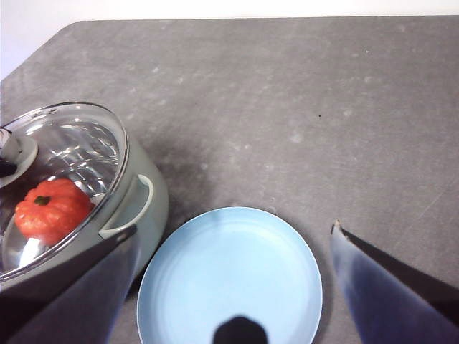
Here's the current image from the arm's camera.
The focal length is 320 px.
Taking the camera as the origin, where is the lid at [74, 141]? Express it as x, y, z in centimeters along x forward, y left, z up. (42.9, 21.3, 3.9)
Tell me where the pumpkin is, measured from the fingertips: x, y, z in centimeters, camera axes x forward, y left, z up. (22.8, 20.1, -1.5)
